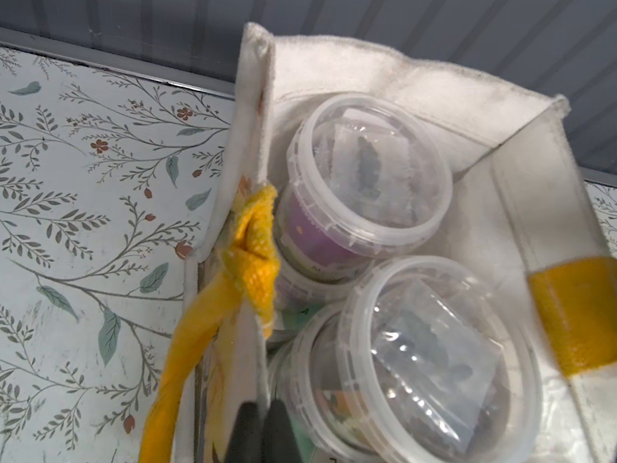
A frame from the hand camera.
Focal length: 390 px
The estimated depth of point (598, 99) from the camera is 517 mm.
Relative to the camera, point (119, 12) sits at a depth of 376 mm.
From the lens, point (502, 187) is about 187 mm away.
The direct distance between point (135, 218) and point (73, 219) works out to 52 mm.
The camera sees point (135, 218) at a depth of 335 mm.
